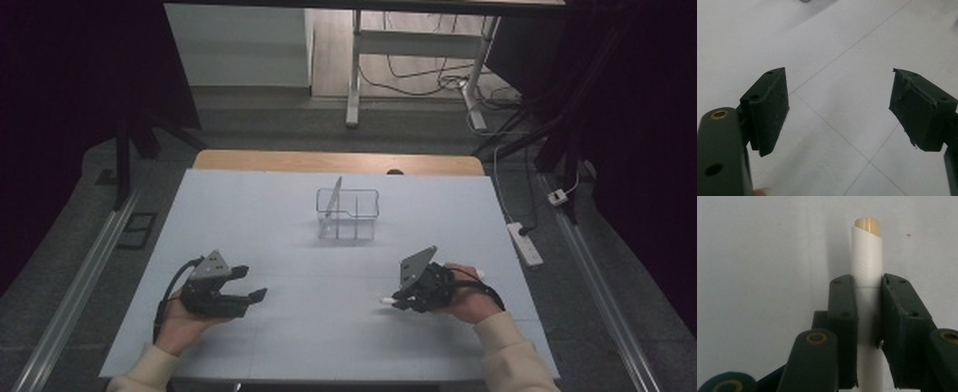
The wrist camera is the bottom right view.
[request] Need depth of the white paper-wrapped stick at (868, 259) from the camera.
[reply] roughly 0.092 metres
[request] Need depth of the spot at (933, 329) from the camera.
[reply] roughly 0.073 metres
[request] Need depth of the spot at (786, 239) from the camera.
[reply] roughly 0.142 metres
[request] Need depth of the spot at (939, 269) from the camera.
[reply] roughly 0.138 metres
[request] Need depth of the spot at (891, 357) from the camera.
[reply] roughly 0.082 metres
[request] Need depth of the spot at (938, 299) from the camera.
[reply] roughly 0.136 metres
